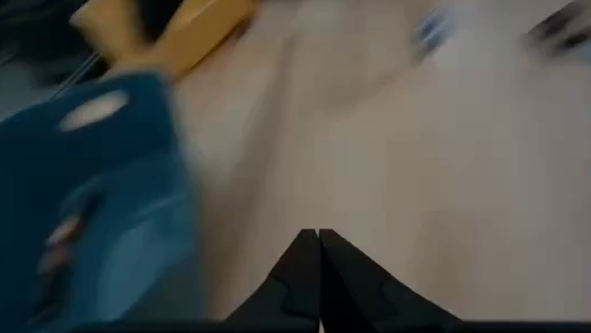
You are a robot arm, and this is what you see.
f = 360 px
At what distance from the camera does point <167, 273> appear, in cm? Use a full sentence.
Point <167, 273> has a depth from the camera of 22.8 centimeters.
Need depth of point <401, 171> from the camera. Answer in cm. Use a full sentence.
From the lens, point <401, 171> is about 24.5 centimeters away.
Give the depth of point <482, 6> relative to the camera. Answer in cm. Use a full sentence.
The camera is separated from point <482, 6> by 36.7 centimeters.
Check whether point <50, 142> lies at a greater depth than point <423, 34>.
Nope
